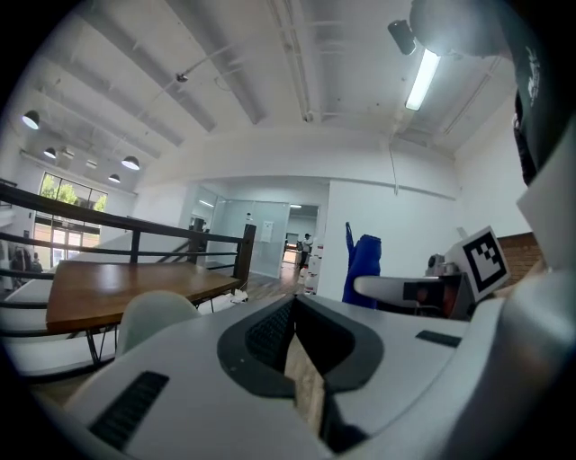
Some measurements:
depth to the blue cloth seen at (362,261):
15 cm
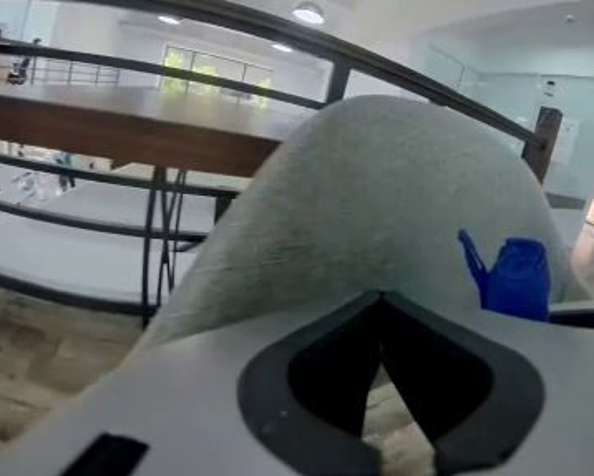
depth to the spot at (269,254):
13 cm
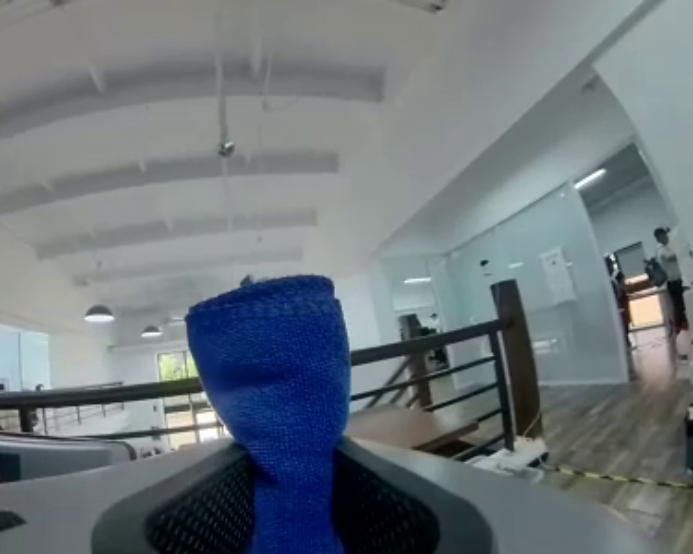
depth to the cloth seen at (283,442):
9 cm
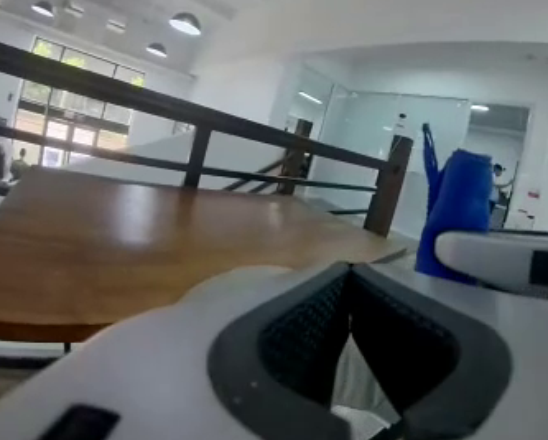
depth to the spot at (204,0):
389 cm
